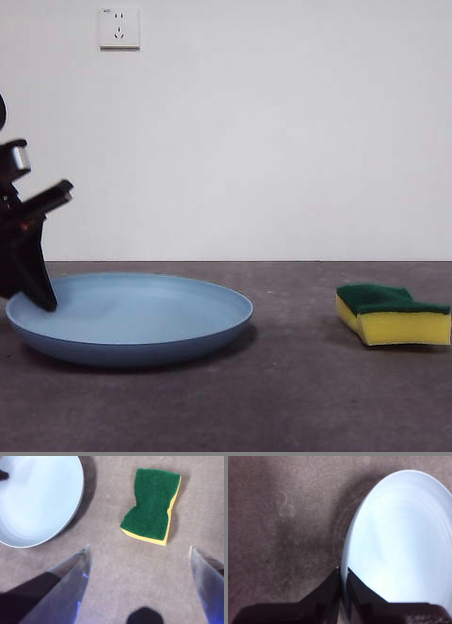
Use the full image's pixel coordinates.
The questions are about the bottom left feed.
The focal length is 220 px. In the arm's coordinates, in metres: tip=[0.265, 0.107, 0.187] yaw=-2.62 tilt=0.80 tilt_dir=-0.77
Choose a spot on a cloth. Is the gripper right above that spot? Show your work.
Cloth: pixel (153, 505)
Where the gripper would land: (175, 577)
Offset right in the image ≈ -0.021 m
Offset up in the image ≈ 0.093 m
Image right, in the arm's axes = (cos(yaw), sin(yaw)) = (cos(-2.62), sin(-2.62)) = (-0.867, -0.498)
Image up, in the arm's axes = (-sin(yaw), cos(yaw)) = (0.498, -0.867)
Move = offset right · image right + offset up · image up = -0.021 · (-0.867, -0.498) + 0.093 · (0.498, -0.867) = (0.065, -0.070) m
Goal = tip + move = (0.265, 0.107) + (0.065, -0.070) = (0.330, 0.037) m
Distance to move = √(0.065² + (-0.070)²) = 0.096 m
Lined up (within 0.02 m)? 0.096 ≥ 0.02, so no
